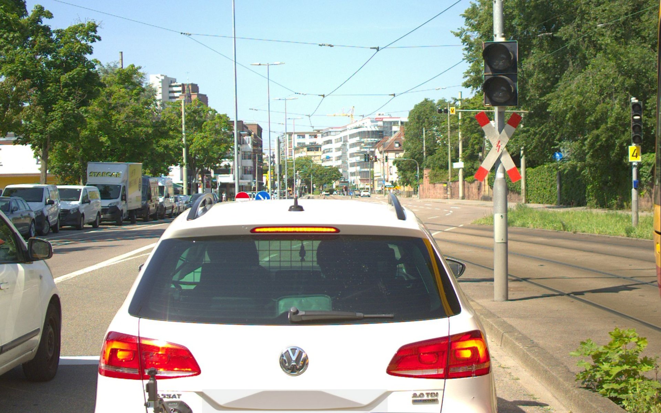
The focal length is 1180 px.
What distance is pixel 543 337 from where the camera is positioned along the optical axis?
10534mm

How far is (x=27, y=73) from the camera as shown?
53.8 metres

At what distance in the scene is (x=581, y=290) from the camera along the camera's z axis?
15.3m

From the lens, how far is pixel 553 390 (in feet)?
28.6

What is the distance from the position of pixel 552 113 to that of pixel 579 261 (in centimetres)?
4087

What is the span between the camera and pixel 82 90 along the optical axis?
56.2 meters

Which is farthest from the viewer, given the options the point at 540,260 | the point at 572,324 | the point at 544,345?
the point at 540,260

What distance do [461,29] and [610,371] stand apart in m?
56.6

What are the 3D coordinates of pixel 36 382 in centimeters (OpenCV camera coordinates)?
(-220, 135, 891)

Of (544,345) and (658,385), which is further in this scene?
(544,345)

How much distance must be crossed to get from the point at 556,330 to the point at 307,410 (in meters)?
7.09

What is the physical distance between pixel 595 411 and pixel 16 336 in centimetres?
384

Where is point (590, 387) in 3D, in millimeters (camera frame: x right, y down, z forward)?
(1773, 1242, 7962)

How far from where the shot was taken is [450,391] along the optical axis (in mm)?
4589

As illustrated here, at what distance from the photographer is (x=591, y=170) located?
2244 inches

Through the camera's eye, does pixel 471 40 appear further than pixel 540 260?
Yes

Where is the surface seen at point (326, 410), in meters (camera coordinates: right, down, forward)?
(-0.01, 0.76, 4.33)

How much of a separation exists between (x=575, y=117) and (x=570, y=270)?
4242 centimetres

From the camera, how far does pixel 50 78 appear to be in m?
54.8

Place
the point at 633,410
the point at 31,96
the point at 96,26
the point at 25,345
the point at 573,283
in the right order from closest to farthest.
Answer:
the point at 633,410, the point at 25,345, the point at 573,283, the point at 31,96, the point at 96,26

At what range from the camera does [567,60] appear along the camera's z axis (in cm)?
5630

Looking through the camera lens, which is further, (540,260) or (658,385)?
(540,260)

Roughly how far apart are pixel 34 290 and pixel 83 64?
4984cm
